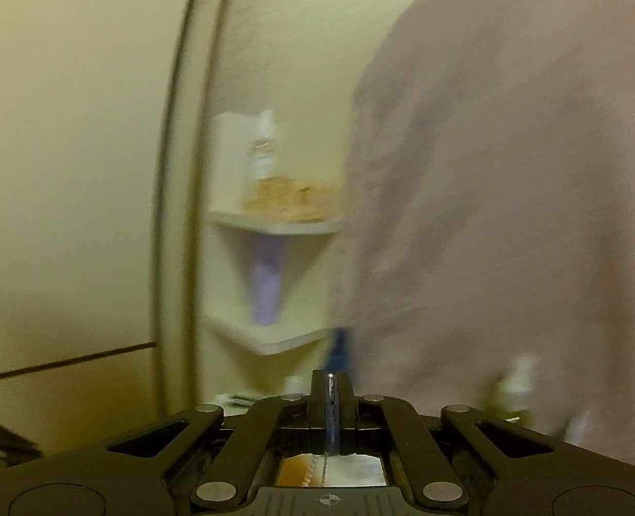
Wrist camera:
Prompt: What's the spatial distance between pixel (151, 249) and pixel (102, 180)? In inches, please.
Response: 5.8 in

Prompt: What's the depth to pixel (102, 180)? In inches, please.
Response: The depth is 20.3 in.

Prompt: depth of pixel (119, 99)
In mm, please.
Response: The depth is 503 mm.

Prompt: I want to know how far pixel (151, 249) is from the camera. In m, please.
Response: The depth is 0.608 m.

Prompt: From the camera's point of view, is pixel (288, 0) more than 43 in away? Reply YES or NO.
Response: NO.

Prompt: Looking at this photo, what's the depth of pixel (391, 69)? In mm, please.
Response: Roughly 368 mm from the viewpoint.

